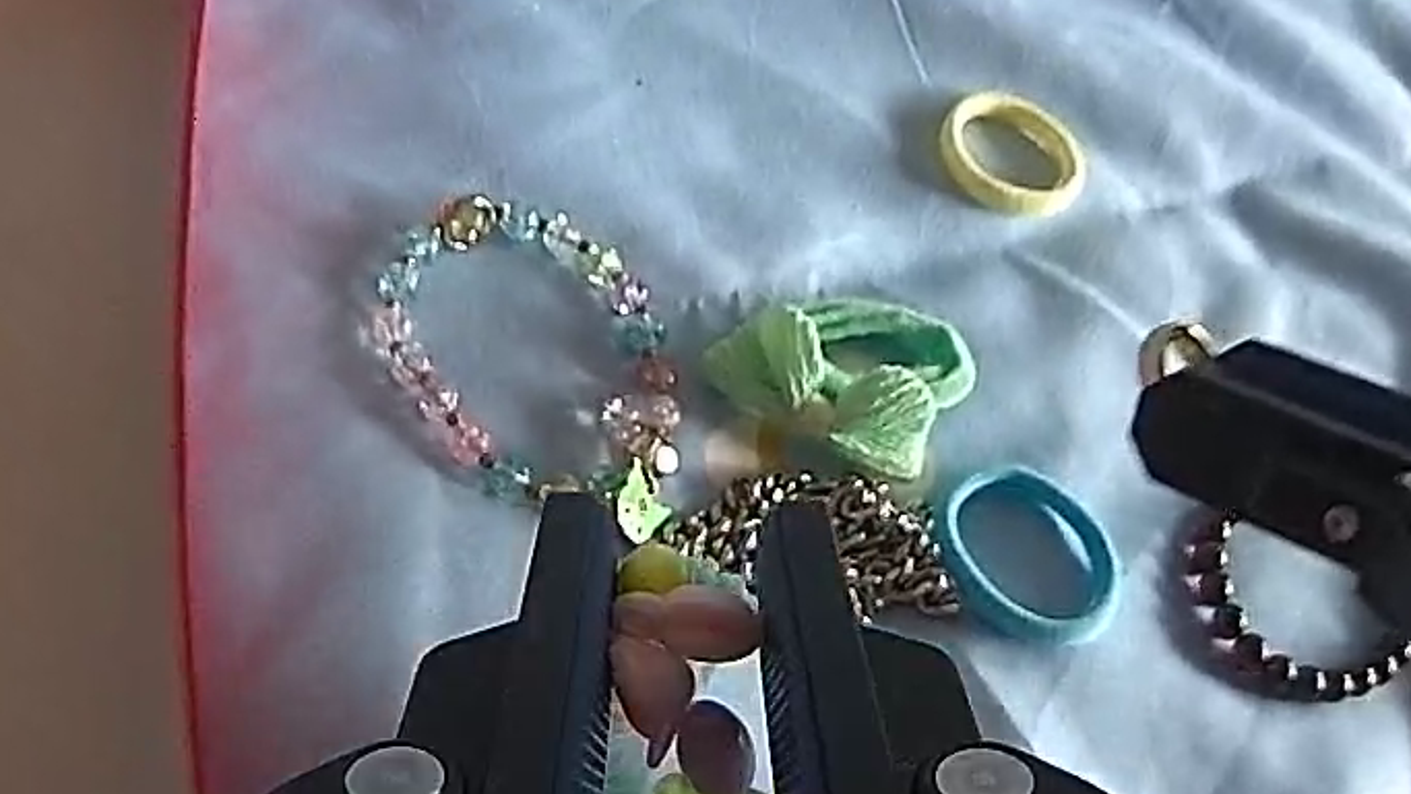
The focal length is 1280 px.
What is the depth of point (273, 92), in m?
0.261
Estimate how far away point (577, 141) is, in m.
0.274
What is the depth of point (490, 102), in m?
0.274
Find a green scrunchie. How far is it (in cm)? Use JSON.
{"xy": [870, 406], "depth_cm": 23.3}
